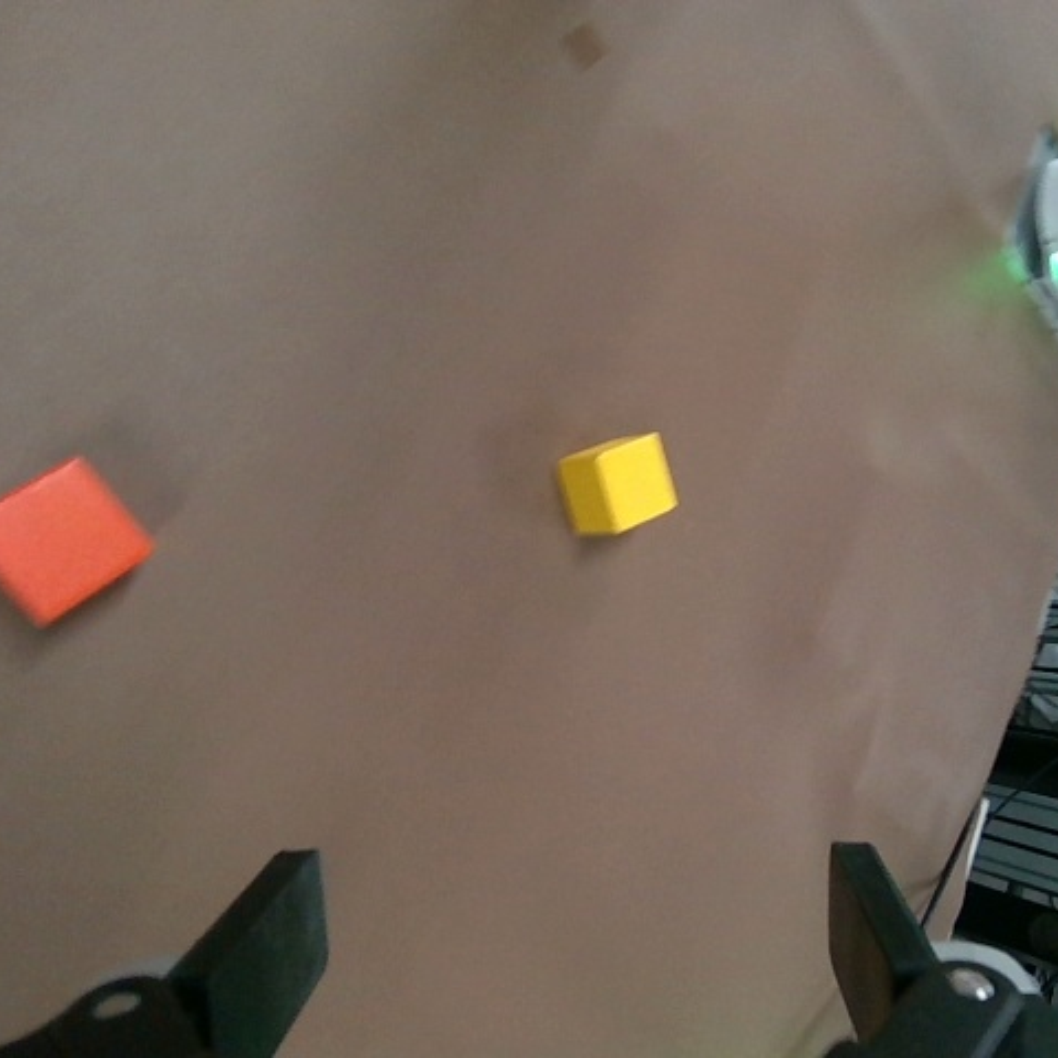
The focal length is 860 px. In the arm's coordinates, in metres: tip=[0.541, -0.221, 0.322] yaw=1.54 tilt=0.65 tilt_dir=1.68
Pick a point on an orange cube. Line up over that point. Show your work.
Orange cube: at (51, 541)
Where the gripper would land: (219, 666)
Error right in the picture ≈ -0.071 m
Error up in the picture ≈ 0.065 m
Picture right, in the arm's axes = (cos(yaw), sin(yaw)) = (cos(1.54), sin(1.54)) = (0.031, 1.000)
Picture up, in the arm's axes = (-sin(yaw), cos(yaw)) = (-1.000, 0.031)
Move = error right × picture right + error up × picture up = -0.071 × (0.031, 1.000) + 0.065 × (-1.000, 0.031) = (-0.067, -0.069) m
Goal = tip + move = (0.541, -0.221) + (-0.067, -0.069) = (0.474, -0.290) m
Length of the move = √((-0.067)² + (-0.069)²) = 0.096 m
Lined up already (within 0.02 m)? 0.096 ≥ 0.02, so no
